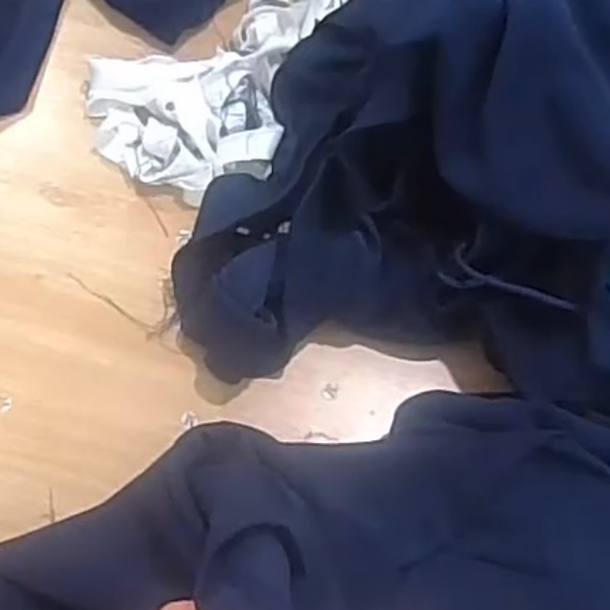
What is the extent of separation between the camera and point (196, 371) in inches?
20.86

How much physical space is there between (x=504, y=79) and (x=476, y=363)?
0.584 feet

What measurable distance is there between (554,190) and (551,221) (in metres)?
0.017

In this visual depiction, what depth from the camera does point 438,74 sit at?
48.8 cm

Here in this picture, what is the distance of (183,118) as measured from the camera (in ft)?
1.877

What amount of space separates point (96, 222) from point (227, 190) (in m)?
0.096

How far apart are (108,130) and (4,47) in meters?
0.117

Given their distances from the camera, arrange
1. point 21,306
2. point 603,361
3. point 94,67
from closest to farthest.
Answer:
point 603,361, point 21,306, point 94,67

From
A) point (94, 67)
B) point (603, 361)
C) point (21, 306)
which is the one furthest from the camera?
point (94, 67)

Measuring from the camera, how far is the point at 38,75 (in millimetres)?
614

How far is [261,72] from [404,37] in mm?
147

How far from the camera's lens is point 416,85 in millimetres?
506

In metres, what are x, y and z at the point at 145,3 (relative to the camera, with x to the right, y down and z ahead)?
(-0.128, -0.243, 0.634)

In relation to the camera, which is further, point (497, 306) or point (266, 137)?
point (266, 137)

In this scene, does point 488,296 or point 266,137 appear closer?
point 488,296

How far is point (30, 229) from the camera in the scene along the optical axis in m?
0.563

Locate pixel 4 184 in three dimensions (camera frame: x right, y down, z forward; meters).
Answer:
(-0.219, -0.088, 0.575)

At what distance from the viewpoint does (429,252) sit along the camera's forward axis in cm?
53.5

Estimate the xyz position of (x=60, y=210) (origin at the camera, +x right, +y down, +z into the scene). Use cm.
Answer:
(-17.6, -6.8, 57.2)

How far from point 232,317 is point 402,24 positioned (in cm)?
20.5

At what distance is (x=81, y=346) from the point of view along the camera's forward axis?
1.741ft

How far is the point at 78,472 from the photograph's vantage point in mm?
497
